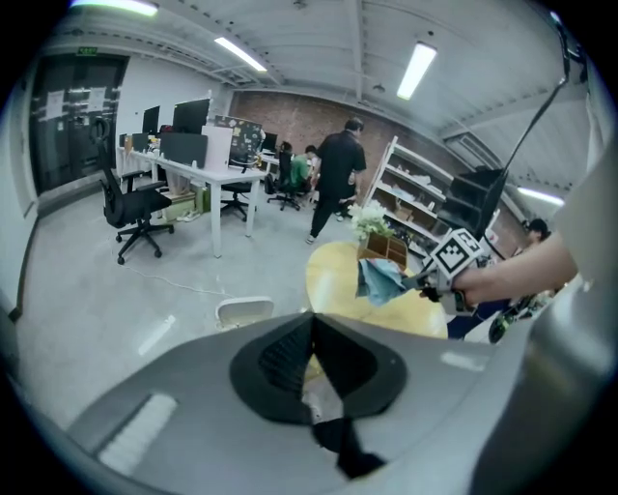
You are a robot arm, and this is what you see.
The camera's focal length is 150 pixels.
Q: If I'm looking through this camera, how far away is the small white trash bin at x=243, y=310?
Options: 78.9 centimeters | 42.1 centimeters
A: 42.1 centimeters
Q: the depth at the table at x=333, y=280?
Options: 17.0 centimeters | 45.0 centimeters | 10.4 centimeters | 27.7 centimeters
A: 45.0 centimeters
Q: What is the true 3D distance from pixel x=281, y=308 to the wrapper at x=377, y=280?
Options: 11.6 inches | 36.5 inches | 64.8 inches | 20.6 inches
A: 36.5 inches
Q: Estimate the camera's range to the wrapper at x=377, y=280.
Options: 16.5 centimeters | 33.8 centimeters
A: 33.8 centimeters
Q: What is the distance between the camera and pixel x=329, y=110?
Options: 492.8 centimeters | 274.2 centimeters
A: 274.2 centimeters
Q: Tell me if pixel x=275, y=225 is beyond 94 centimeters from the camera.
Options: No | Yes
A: Yes
